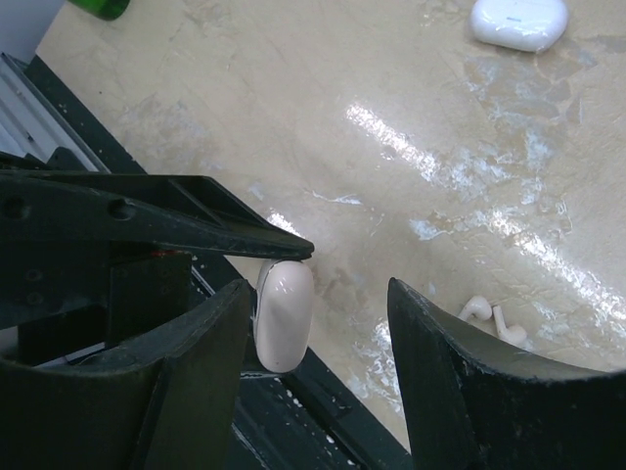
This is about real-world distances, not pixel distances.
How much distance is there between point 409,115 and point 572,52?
0.407ft

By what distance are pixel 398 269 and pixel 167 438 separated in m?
0.260

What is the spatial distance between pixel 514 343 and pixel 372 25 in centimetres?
28.7

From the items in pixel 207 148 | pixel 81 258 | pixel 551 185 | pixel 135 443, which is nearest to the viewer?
pixel 135 443

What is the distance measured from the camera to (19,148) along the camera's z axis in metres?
0.497

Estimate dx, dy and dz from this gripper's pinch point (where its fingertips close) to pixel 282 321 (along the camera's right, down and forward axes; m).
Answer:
(-0.015, 0.017, 0.017)

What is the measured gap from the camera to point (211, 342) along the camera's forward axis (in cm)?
9.6

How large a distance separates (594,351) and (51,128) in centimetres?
60.9

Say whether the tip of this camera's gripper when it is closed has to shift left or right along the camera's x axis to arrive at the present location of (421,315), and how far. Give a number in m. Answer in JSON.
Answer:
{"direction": "right", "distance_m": 0.028}

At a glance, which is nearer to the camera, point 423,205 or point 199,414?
point 199,414

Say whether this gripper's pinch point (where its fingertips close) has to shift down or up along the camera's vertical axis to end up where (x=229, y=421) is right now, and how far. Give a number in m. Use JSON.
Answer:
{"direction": "down", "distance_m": 0.036}

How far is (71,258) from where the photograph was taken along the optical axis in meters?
0.162

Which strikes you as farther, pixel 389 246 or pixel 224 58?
pixel 224 58

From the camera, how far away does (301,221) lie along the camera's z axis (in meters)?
0.348

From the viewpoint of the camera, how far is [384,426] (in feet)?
1.008

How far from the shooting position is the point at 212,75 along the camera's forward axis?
39.8 cm

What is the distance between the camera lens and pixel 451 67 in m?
0.312

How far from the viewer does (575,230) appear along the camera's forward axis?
271mm

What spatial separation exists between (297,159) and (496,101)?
171 millimetres

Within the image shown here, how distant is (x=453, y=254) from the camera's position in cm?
30.0

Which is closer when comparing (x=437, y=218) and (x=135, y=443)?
(x=135, y=443)

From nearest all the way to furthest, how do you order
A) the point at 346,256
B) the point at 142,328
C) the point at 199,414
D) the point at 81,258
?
the point at 199,414
the point at 81,258
the point at 142,328
the point at 346,256

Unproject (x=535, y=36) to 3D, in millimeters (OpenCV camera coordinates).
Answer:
(154, -147, 273)

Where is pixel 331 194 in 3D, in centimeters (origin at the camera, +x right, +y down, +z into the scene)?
(0.9, -4.1, 34.0)

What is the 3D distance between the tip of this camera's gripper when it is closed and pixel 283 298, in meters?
0.022

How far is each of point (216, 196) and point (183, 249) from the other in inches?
1.94

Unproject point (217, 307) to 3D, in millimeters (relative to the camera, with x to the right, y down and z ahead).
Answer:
(-29, 19, 109)
